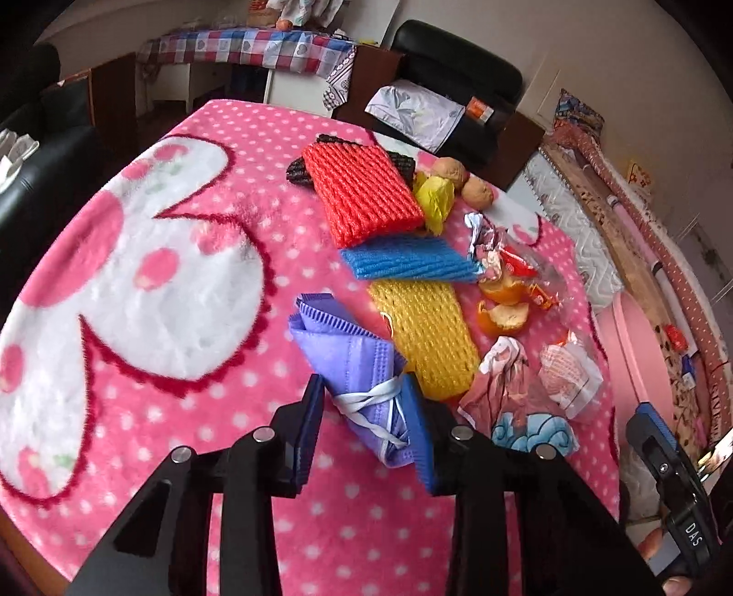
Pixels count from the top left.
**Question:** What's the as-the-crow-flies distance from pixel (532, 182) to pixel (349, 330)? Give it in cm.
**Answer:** 133.1

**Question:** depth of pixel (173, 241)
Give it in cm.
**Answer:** 14.6

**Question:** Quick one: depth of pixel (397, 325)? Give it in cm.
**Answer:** 15.4

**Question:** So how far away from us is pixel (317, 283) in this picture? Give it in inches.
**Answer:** 6.5

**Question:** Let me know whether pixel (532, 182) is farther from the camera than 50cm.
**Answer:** Yes

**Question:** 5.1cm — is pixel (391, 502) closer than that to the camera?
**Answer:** No

